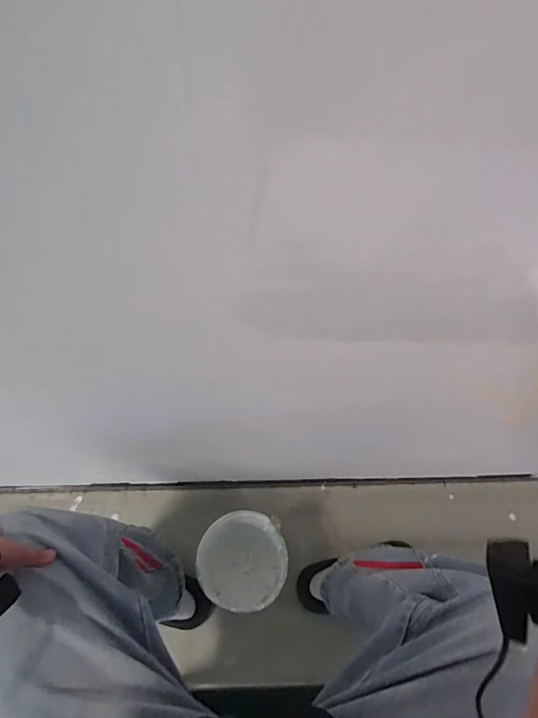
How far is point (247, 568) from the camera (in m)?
0.738
